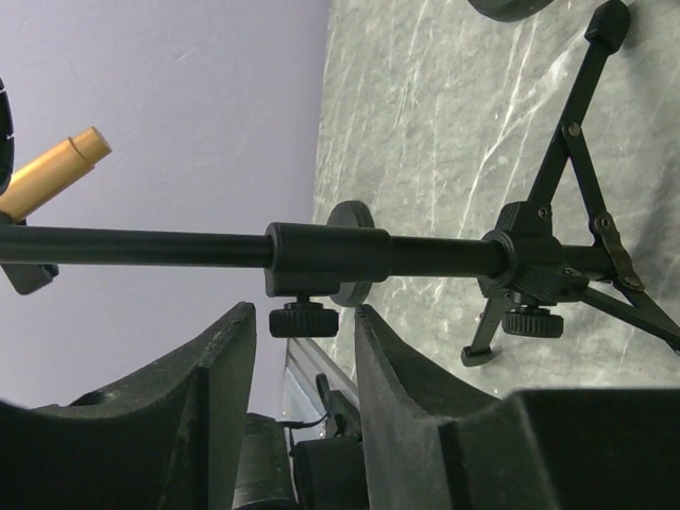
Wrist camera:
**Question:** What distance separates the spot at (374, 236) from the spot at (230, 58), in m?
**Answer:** 0.527 m

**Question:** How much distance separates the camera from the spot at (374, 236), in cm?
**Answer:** 15.0 cm

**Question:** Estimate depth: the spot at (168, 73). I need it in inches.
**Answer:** 22.3 in

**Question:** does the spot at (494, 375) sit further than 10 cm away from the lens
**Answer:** yes

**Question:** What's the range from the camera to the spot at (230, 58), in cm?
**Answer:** 58.9 cm

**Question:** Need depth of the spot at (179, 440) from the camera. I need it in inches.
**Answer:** 2.8 in

